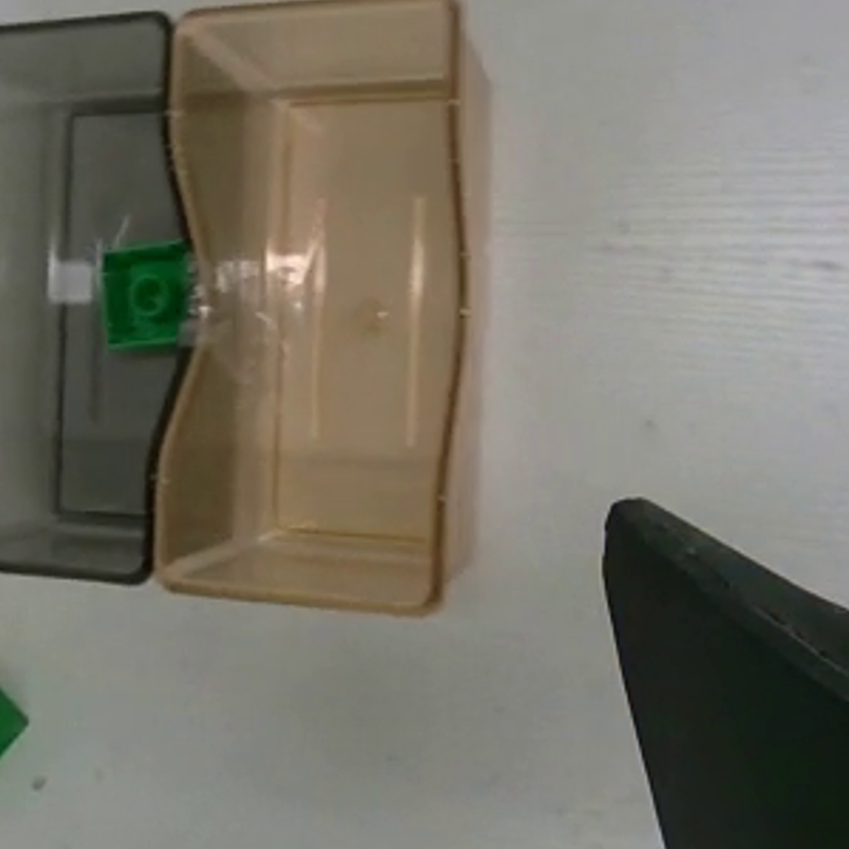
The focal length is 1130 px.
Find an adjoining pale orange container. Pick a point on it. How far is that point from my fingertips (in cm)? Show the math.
Where the fingertips would meet: at (278, 528), depth ≈ 14.9 cm
Adjoining pale orange container: at (327, 120), depth ≈ 36.2 cm
Ahead = object depth − fingertip depth = 36.2 − 14.9 = 21.3 cm
Right of the fingertips ≈ 0.8 cm
Down from the fingertips ≈ -10.4 cm
Straight-line distance = √(ahead² + right² + down²) = √(21.3² + 0.8² + (-10.4)²) = 23.7 cm
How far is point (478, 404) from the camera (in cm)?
34.6
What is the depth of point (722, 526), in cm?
32.3
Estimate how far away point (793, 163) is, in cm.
31.8
